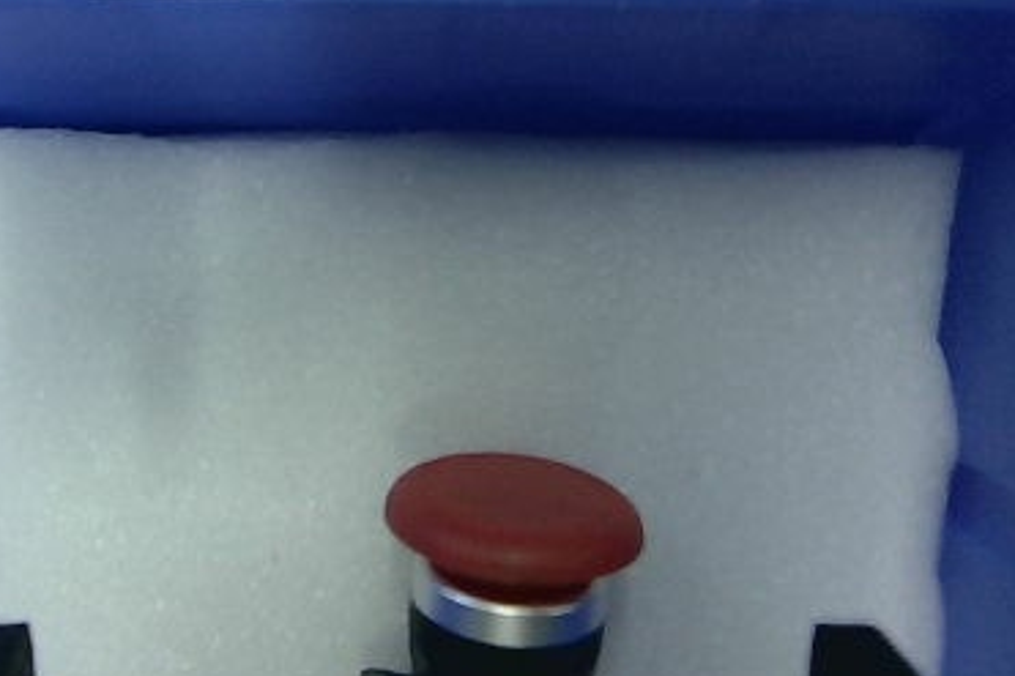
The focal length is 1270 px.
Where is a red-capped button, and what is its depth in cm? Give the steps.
Location: (521, 529)
Opposite edges: (392, 529), (641, 529)
Size in the image = 641 - 392 = 249 px
Real size ≈ 3.6 cm
Distance = focal length * real size / size in the image = 1270 * 3.6 / 249 = 18.4 cm
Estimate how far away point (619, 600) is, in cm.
21.2
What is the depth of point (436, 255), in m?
0.21
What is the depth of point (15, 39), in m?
0.18
